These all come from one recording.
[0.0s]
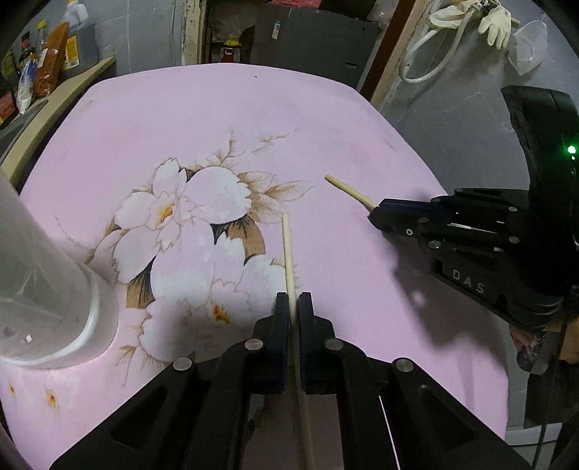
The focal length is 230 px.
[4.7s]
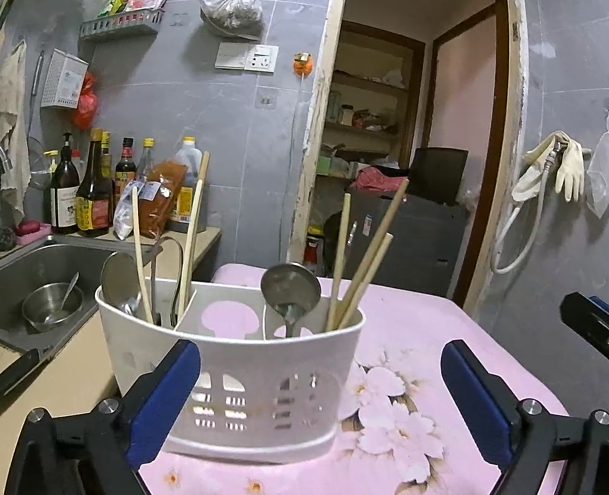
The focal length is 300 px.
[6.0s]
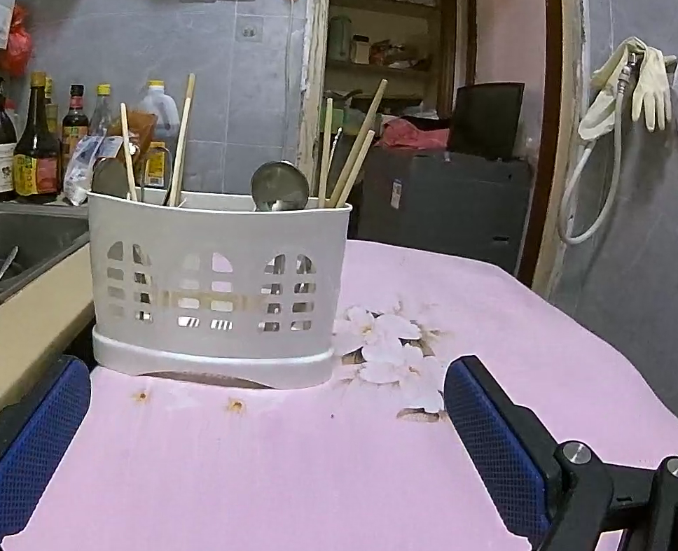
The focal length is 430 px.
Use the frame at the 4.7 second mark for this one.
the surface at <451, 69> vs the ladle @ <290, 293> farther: surface at <451, 69>
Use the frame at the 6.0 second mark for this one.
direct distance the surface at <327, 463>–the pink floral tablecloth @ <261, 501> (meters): 0.048
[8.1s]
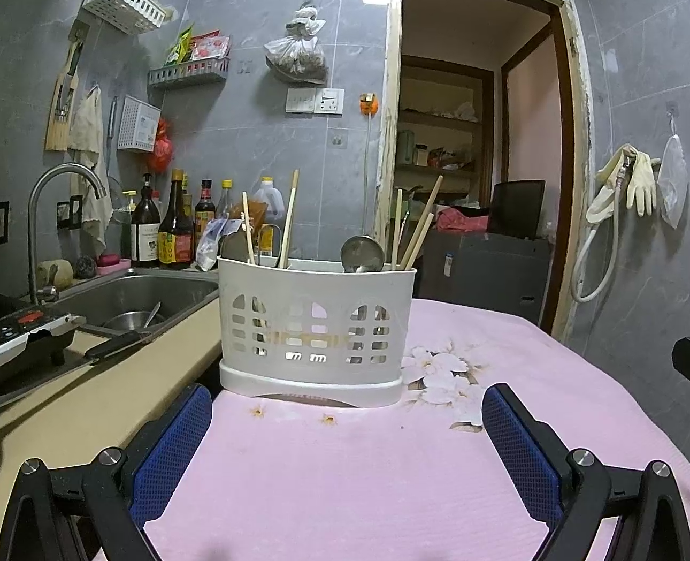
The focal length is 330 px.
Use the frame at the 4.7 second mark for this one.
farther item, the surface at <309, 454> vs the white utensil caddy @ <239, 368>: surface at <309, 454>
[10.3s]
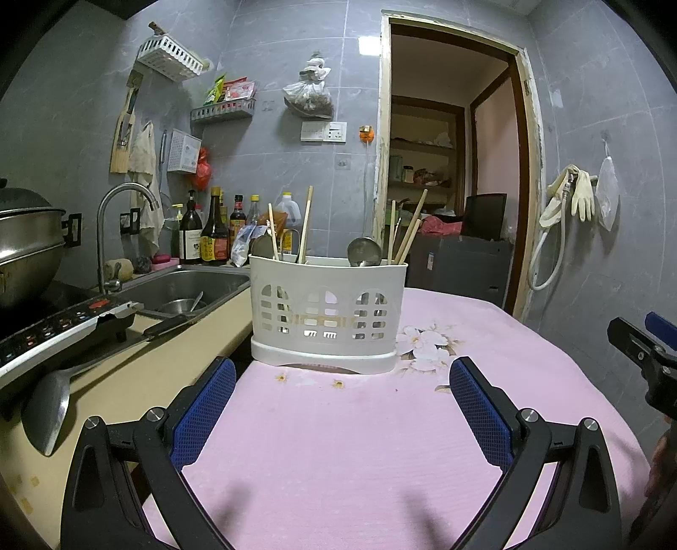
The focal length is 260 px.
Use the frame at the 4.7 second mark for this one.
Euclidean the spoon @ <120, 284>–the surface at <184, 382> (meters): 0.124
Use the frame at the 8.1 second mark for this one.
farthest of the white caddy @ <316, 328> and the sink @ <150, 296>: sink
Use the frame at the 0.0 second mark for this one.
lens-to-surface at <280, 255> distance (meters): 0.139
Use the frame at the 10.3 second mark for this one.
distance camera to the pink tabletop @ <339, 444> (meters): 0.183
